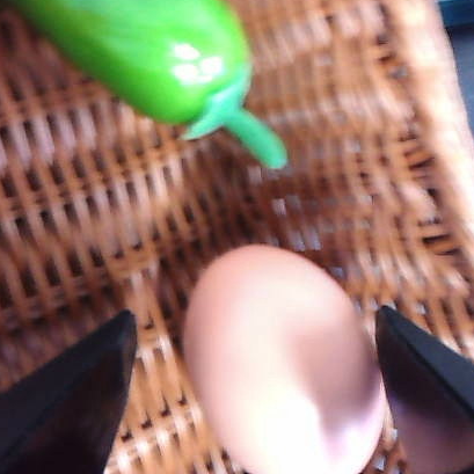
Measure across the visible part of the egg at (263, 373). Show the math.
Real size ≈ 4.1 cm
Edge pixels: (198, 399), (366, 334)
Size in pixels = √((366 − 198)² + (399 − 334)²) = 180 px
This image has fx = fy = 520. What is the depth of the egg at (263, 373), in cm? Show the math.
Depth = focal length × real size ÷ size in pixels = 520 × 4.1 ÷ 180 = 11.8 cm
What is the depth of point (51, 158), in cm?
12.7
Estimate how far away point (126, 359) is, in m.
0.114
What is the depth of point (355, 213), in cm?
13.3
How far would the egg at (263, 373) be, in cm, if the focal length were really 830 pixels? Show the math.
Depth = focal length × real size ÷ size in pixels = 830 × 4.1 ÷ 180 = 18.9 cm
